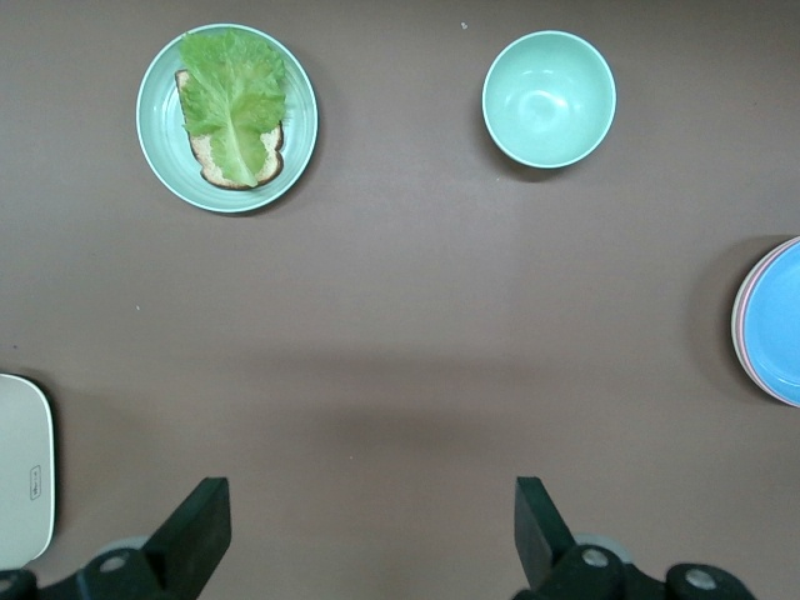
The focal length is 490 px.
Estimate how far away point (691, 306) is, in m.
0.554
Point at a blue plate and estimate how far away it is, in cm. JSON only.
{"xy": [780, 319], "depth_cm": 54.1}
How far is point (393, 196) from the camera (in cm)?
55.0
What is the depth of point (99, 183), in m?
0.558
